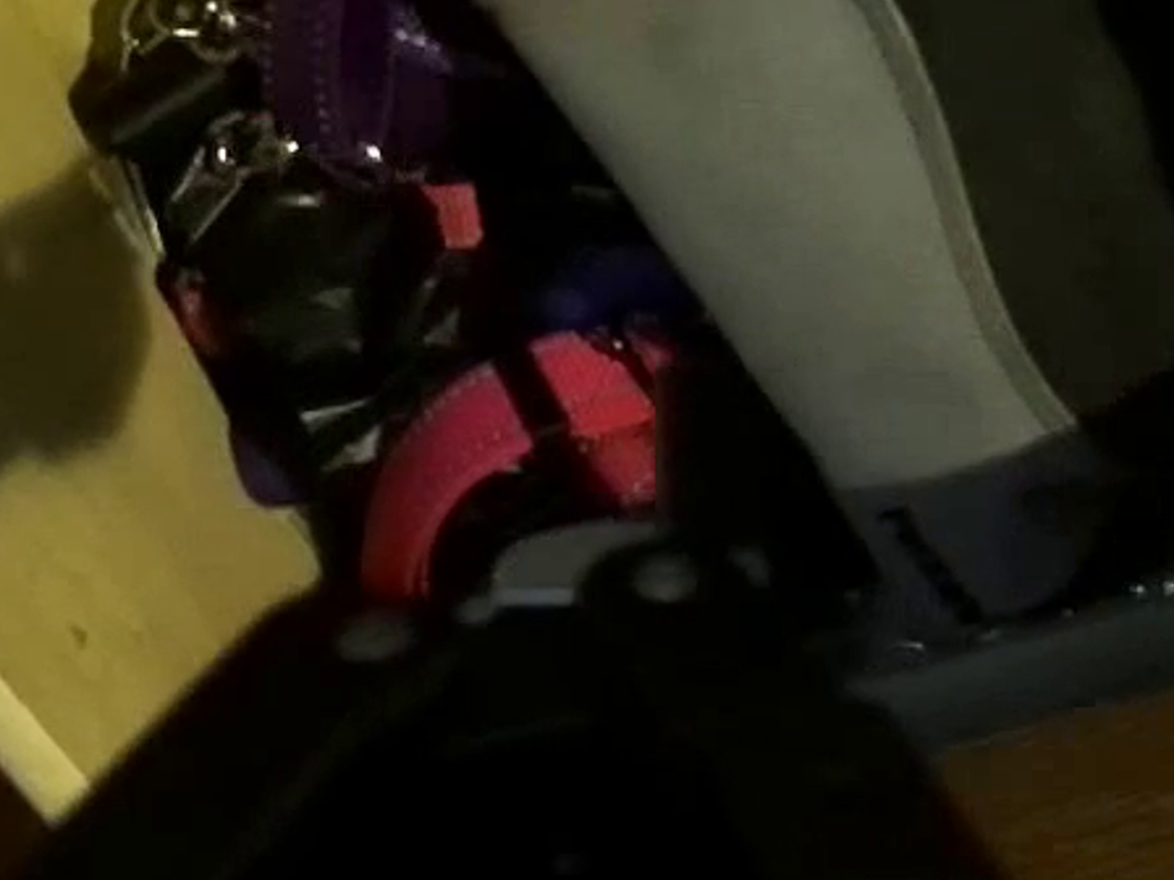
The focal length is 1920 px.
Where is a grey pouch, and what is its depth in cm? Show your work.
Location: (792, 14)
Edges: (702, 298), (1118, 54)
Span in pixels = √((1118 − 702)² + (298 − 54)²) = 482 px
Real span ≈ 9.2 cm
Depth = focal length × real span / span in pixels = 1920 × 9.2 / 482 = 36.6 cm
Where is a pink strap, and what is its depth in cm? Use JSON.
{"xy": [467, 441], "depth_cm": 41.9}
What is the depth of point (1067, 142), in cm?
36.8
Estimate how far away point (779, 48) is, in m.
0.35
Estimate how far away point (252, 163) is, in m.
0.42
